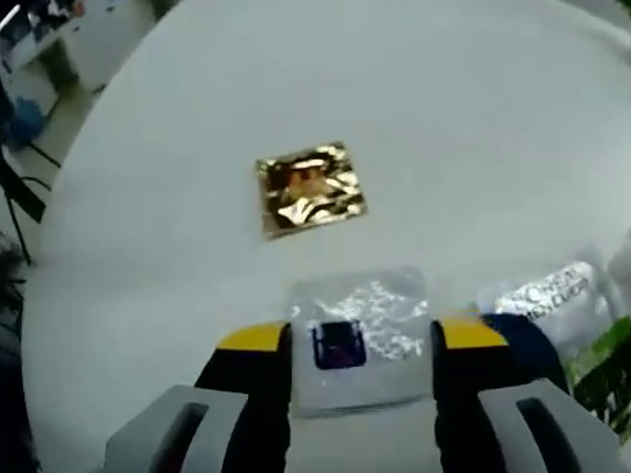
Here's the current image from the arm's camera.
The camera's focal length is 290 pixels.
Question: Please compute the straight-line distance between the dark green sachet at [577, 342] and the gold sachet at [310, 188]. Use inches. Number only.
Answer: 7.8

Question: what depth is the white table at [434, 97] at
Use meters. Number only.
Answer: 0.241

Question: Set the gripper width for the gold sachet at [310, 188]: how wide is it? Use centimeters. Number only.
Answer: 6.4

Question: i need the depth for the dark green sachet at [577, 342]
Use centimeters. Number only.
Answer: 11.7

